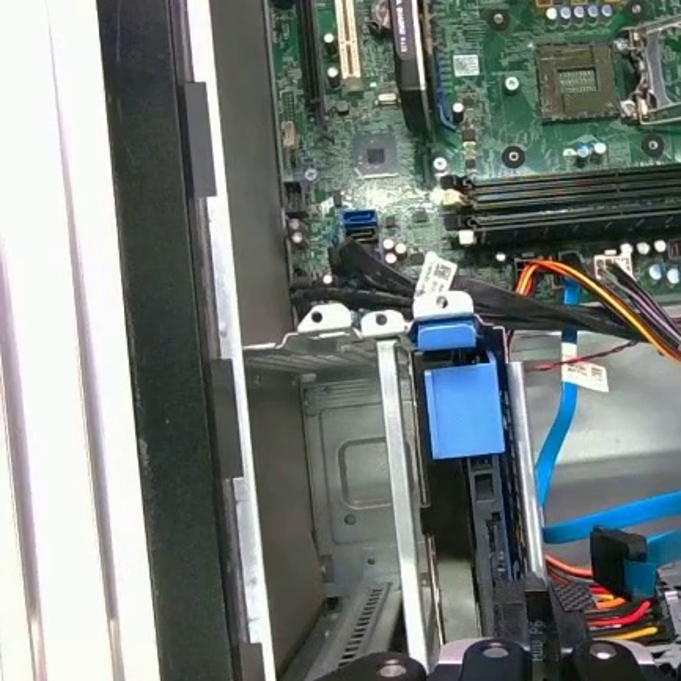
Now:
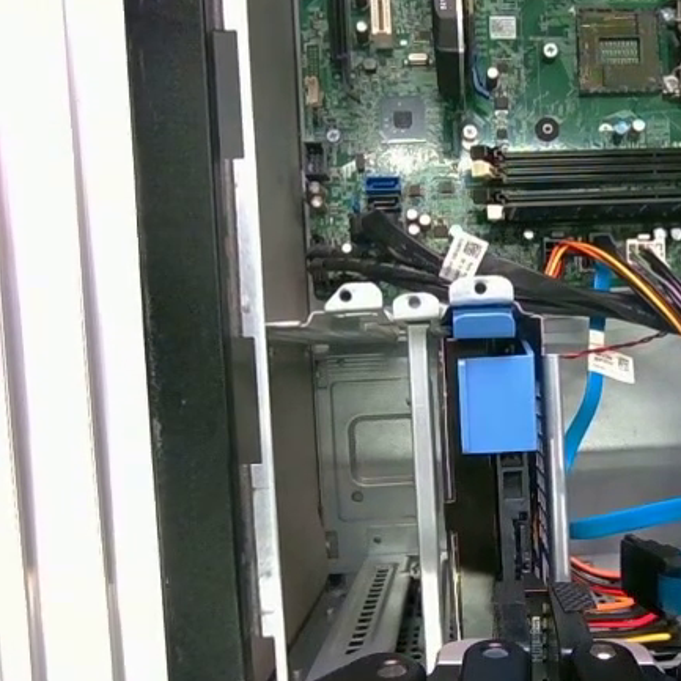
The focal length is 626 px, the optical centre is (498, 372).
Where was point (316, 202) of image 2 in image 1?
[297, 237]
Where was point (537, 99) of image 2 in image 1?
[502, 130]
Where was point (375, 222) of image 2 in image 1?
[351, 252]
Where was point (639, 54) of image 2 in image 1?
[596, 82]
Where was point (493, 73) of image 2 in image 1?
[458, 107]
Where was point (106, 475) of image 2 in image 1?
[104, 512]
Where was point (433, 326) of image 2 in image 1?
[401, 341]
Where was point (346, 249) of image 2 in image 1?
[327, 280]
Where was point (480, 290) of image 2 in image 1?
[442, 305]
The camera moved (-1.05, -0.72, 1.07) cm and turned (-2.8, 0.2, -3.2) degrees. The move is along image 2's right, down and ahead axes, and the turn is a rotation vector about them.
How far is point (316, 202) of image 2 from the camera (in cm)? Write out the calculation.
In image 1: (297, 237)
Lens distortion: small
Corrected for the turn = (297, 237) rotated by (2.8, -0.2, 3.2) degrees = (301, 193)
Shift in x = 301 - 316 = -15 px
Pixels from centre = 301 - 498 = -197 px
Depth = (focal length × move right - pixels from centre × move ahead) / shift = (626 × (-1.05) - (-197) × 1.07) / (-15) = (-657.3 - (-210.79)) / (-15) = -446.51 / (-15) = 29.8 cm
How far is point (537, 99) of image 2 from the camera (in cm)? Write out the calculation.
In image 1: (502, 130)
Lens distortion: small
Corrected for the turn = (502, 130) rotated by (2.8, -0.2, 3.2) degrees = (515, 95)
Shift in x = 515 - 537 = -22 px
Pixels from centre = 515 - 498 = 17 px
Depth = (focal length × move right - pixels from centre × move ahead) / shift = (626 × (-1.05) - 17 × 1.07) / (-22) = (-657.3 - 18.19) / (-22) = -675.49 / (-22) = 30.7 cm
